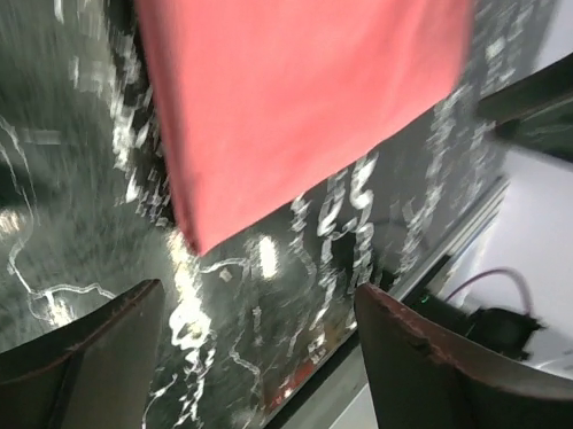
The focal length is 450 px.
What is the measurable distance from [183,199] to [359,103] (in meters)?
0.116

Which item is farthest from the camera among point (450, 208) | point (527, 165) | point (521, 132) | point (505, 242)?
point (505, 242)

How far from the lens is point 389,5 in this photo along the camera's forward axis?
24.3cm

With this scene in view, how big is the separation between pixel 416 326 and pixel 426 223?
0.425 m

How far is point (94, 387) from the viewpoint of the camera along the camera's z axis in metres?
0.087

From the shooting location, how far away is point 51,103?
0.468 feet

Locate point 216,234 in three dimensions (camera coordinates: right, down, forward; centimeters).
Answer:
(-3.1, 0.9, 19.9)

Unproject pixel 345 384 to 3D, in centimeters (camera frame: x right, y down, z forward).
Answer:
(6.9, 20.1, 52.2)

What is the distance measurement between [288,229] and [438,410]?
0.688ft

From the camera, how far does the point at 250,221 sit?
213 mm

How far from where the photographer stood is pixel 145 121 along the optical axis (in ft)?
0.568

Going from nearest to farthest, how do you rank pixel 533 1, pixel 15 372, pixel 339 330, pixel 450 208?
pixel 15 372
pixel 339 330
pixel 533 1
pixel 450 208

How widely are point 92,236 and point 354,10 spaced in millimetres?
161

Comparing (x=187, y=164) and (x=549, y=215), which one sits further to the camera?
(x=549, y=215)

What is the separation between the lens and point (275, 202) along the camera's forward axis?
0.220 metres

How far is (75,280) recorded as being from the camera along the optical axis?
17.6 centimetres

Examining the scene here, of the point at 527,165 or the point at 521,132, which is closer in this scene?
the point at 521,132

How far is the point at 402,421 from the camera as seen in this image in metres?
0.101

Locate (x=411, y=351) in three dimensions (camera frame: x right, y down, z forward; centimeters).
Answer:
(2.7, 3.0, 9.6)

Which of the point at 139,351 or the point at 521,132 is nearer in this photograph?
the point at 139,351

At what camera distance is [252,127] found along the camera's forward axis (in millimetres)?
193

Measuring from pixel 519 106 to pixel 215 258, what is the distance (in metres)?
0.234

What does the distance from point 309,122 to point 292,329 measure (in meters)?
0.190
